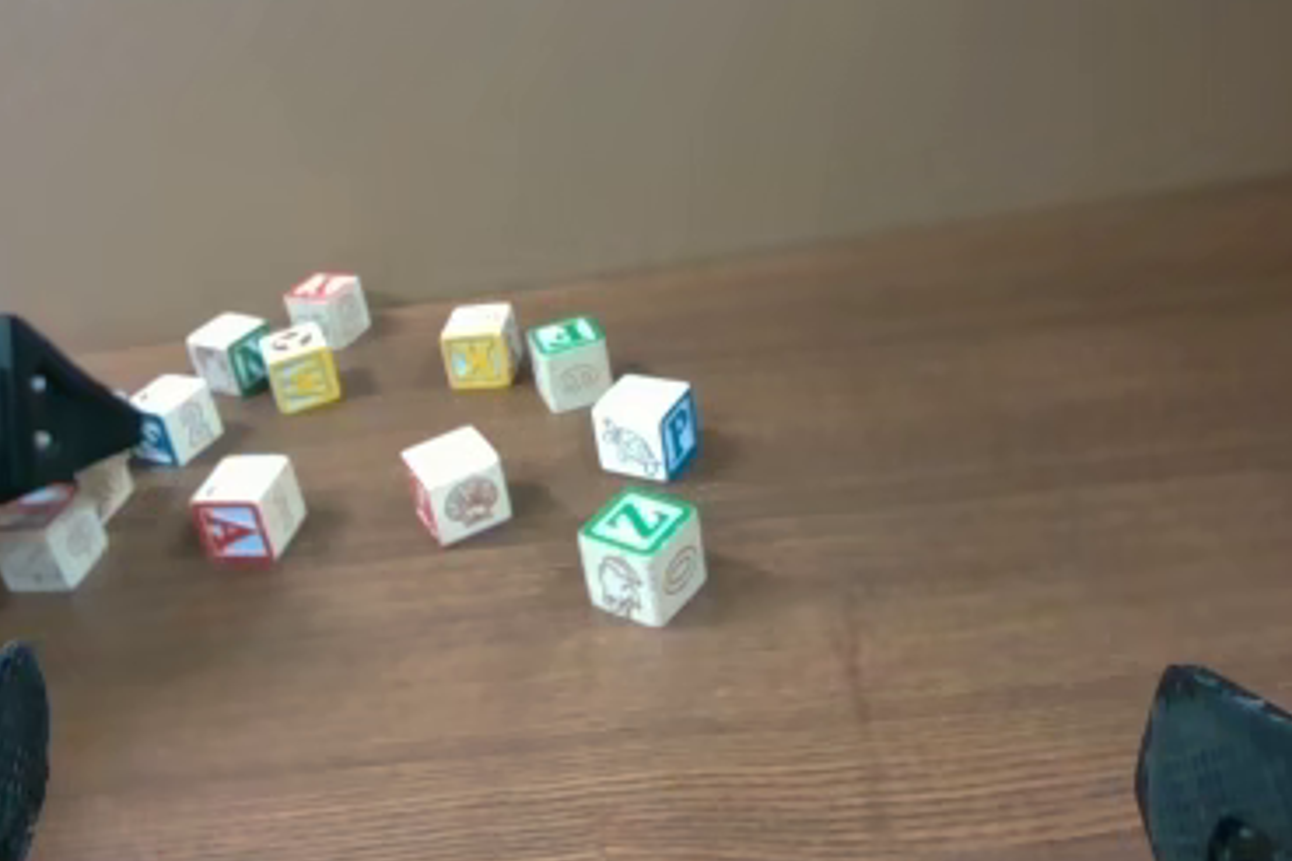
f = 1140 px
1. An instruction says 'move ___ from the baseball cube seen at x=642, y=533 to reach the whitish cube seen at x=250, y=509' in the camera's view. Which word would make it wrong, left or right?
Right
2. To approach the whitish cube seen at x=250, y=509, should a gripper at the image's centre head right or left in the picture?
Left
